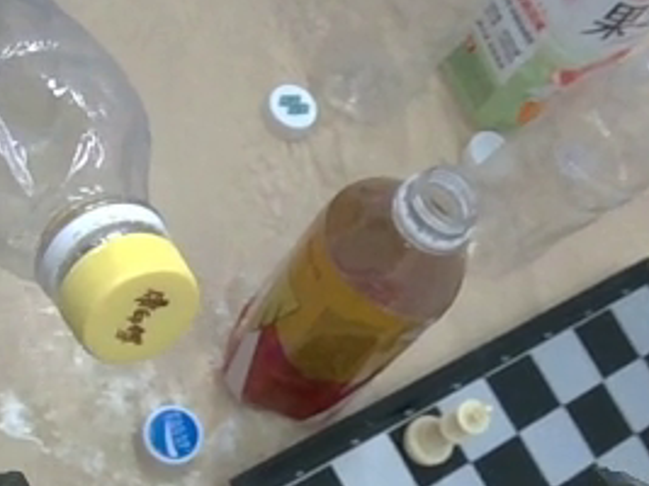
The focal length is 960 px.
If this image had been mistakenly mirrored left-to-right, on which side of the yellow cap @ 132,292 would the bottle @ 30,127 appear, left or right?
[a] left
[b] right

[b]

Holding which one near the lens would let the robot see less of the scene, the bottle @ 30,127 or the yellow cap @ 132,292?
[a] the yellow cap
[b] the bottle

[b]

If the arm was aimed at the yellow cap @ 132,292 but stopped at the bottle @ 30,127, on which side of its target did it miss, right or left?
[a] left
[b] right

[a]

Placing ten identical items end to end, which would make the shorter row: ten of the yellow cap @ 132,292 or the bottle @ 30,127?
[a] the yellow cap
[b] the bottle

[a]

